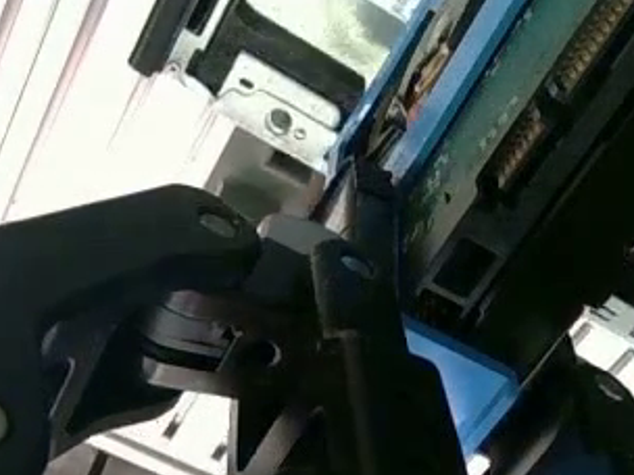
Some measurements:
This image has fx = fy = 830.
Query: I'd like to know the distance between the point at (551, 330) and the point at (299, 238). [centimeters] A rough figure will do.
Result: 4 cm.
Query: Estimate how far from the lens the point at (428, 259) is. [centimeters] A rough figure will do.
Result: 13 cm.
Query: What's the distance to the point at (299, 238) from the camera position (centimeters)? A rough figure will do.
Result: 13 cm.
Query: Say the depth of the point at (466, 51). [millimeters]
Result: 152 mm.
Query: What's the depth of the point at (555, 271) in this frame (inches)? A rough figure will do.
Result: 5 in.
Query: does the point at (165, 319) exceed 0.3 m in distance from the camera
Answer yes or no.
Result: No.
